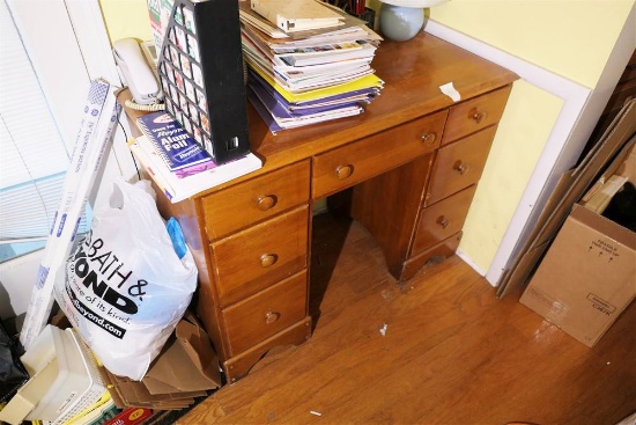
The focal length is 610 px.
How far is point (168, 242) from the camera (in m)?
1.505
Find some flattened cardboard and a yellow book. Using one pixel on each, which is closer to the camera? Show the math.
Flattened cardboard: at (171, 373), depth ~ 163.8 cm
Yellow book: at (323, 90), depth ~ 139.5 cm
Compare the depths: 139.5 < 163.8
Closer: yellow book
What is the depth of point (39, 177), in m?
1.654
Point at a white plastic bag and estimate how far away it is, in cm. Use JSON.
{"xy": [126, 283], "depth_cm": 148.3}
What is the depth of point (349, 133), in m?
1.426
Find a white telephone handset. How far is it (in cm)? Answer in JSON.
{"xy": [137, 71], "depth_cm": 139.5}
